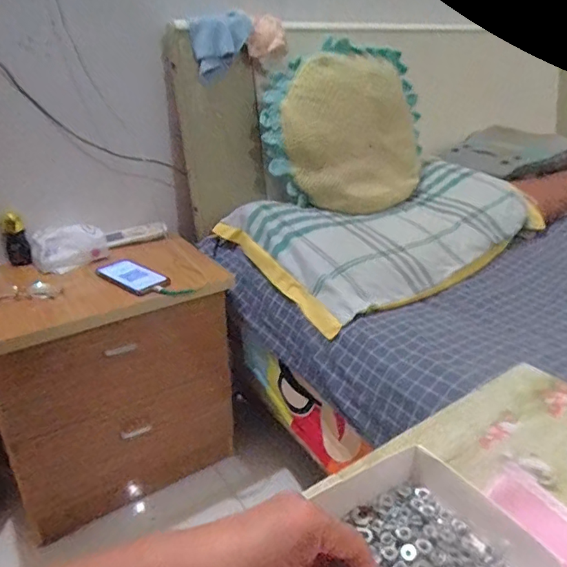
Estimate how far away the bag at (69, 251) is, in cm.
95.5
